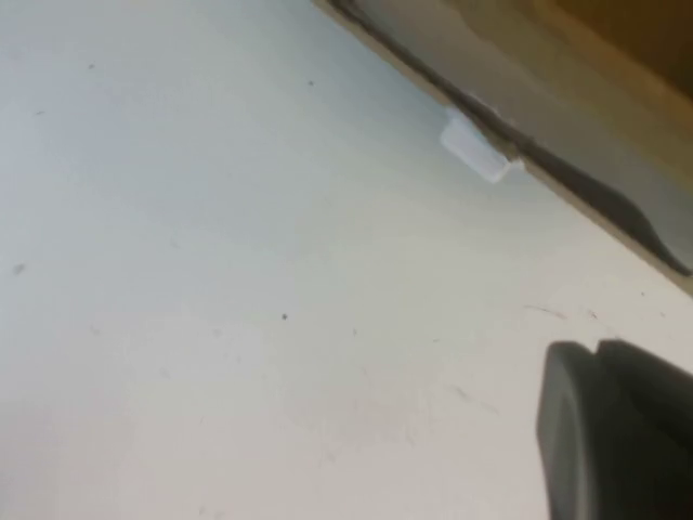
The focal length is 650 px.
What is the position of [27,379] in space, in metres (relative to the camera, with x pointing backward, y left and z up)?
(-0.457, 0.215, -0.078)

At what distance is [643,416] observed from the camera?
0.088 m

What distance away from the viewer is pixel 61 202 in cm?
48.9

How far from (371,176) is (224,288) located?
0.129 m

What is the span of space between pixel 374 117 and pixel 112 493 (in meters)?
0.309

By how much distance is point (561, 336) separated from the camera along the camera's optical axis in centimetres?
40.6

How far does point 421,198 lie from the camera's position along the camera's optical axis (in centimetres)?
44.5

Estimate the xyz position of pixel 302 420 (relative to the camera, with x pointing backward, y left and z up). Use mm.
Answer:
(-418, 22, -98)

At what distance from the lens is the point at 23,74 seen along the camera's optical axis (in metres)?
0.525

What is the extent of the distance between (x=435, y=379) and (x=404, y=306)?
0.051 metres

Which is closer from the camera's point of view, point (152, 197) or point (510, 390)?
point (510, 390)

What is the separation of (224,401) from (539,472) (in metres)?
0.200

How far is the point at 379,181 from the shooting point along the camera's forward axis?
453 mm

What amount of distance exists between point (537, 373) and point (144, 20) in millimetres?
396

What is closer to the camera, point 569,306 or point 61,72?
point 569,306

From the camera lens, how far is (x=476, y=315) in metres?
0.418

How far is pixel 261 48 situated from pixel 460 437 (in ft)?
1.035

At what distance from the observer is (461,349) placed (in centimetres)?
41.4

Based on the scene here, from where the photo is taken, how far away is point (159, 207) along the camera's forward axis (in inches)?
18.69

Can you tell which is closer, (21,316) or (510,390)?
(510,390)

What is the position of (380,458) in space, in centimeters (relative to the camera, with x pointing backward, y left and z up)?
(-40.4, -2.6, -11.8)
